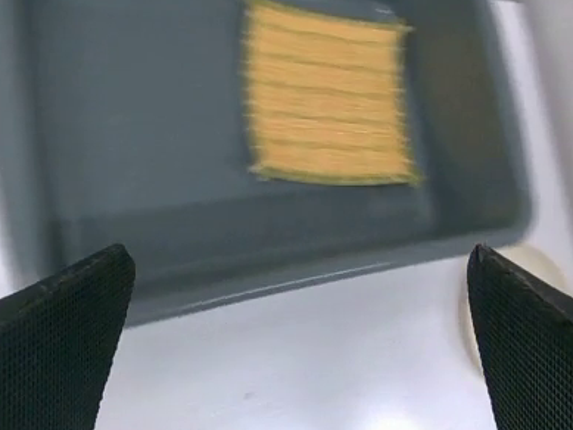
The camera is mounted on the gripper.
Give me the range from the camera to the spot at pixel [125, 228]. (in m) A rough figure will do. about 0.56 meters
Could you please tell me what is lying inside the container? A yellow, ribbed, cloth-like item
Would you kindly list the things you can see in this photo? I can see a dark grey bin, a yellow ribbed cloth-like item, a pale round object, a white surface and two black gripper fingers.
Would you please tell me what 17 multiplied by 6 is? 102
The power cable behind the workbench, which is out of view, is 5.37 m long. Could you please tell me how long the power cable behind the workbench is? 5.37 m
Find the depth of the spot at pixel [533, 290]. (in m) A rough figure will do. about 0.10 meters
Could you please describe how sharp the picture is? The scene is rather blurry, while the gripper fingers in the foreground look sharper.
